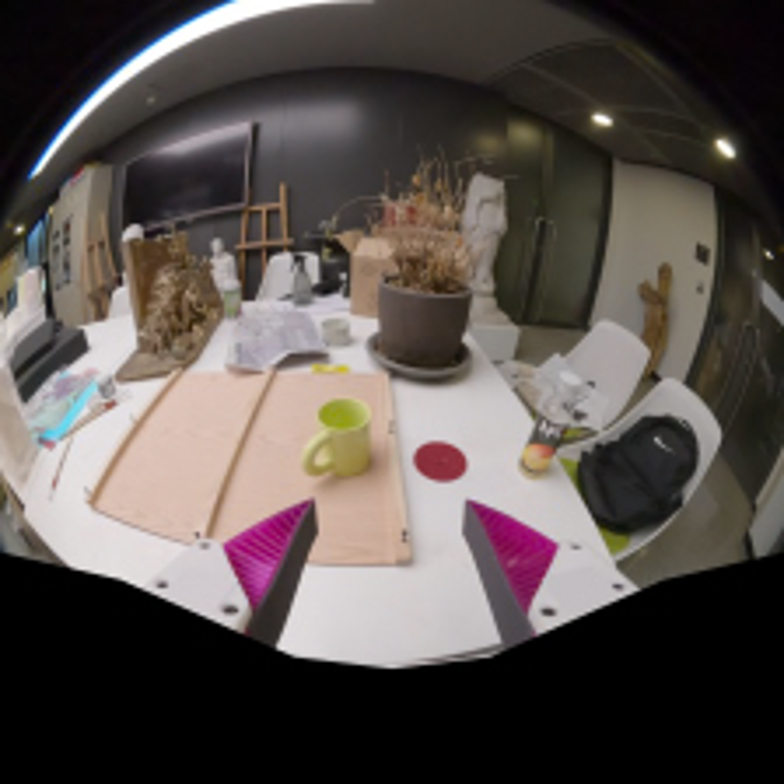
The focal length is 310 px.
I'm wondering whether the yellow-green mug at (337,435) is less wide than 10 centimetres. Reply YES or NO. YES
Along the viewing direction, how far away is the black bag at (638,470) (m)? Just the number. 0.635
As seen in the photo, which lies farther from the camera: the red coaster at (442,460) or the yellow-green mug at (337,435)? red coaster
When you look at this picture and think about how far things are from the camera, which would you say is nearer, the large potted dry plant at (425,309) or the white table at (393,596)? white table
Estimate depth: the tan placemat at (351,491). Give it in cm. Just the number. 42.7
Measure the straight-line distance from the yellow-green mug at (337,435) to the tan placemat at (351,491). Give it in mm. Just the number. 93
